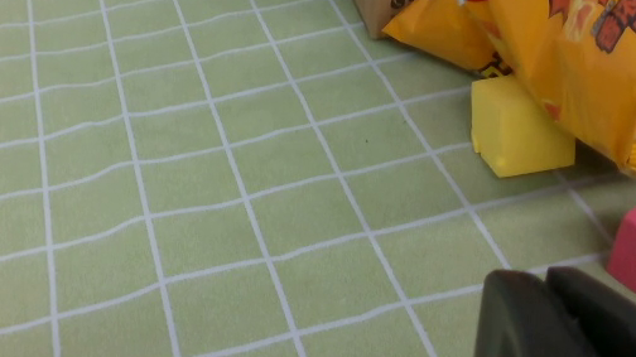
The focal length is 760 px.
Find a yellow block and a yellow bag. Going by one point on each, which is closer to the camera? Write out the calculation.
Yellow block: pixel (515, 135), depth ≈ 35.2 cm
Yellow bag: pixel (552, 14), depth ≈ 30.9 cm
Compare the depths: 30.9 < 35.2
Closer to the camera: yellow bag
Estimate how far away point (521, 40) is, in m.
0.32
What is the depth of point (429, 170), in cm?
38.1
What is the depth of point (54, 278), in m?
0.35
